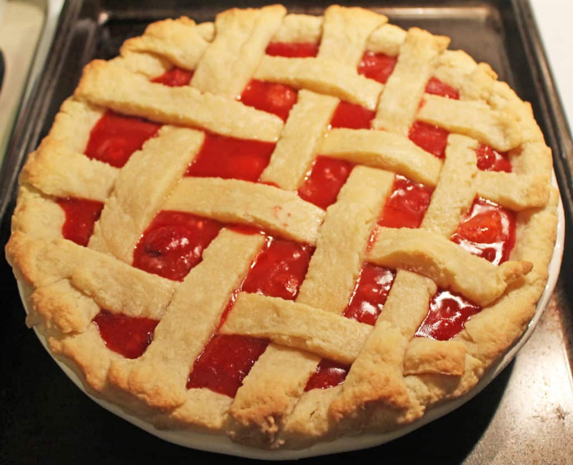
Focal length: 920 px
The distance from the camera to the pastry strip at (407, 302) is 38.6 centimeters.
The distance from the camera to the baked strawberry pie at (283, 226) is 40.5 centimeters.
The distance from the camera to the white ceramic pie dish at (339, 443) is 37.6 centimeters.
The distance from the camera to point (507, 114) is 44.7 centimeters.
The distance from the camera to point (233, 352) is 38.5 centimeters.
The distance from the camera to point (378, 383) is 36.5 centimeters.
